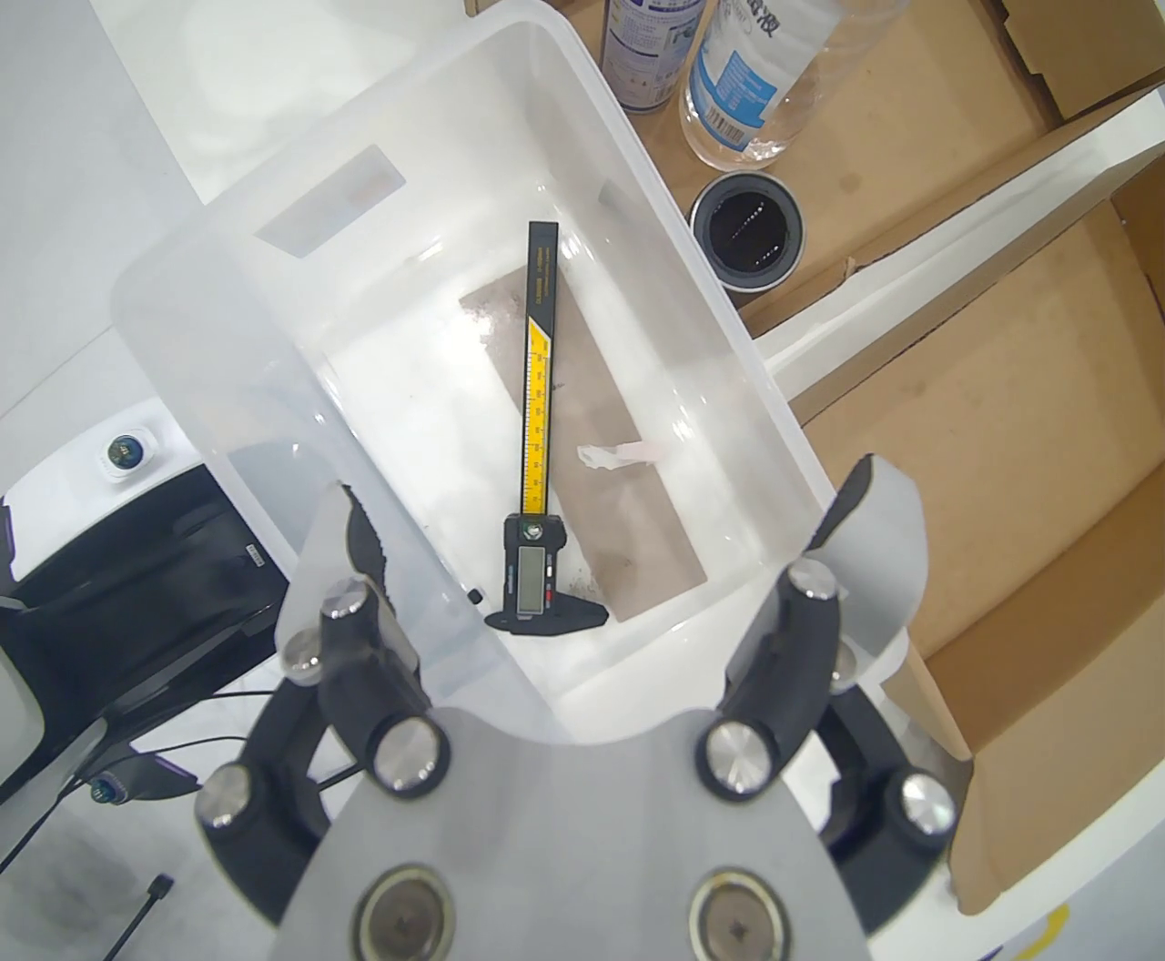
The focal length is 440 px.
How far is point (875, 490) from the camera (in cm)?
8.9
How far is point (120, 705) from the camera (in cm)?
58.7
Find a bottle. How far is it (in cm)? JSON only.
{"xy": [766, 65], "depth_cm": 16.2}
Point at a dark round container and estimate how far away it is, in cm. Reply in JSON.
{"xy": [746, 221], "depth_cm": 18.5}
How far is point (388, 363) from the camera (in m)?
0.246
